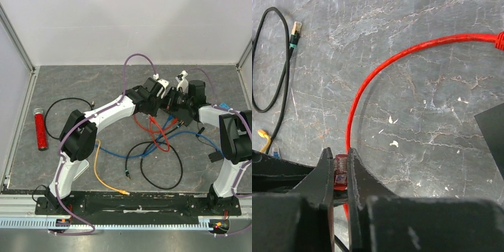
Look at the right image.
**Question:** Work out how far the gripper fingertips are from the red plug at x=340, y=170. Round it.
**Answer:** 2 inches

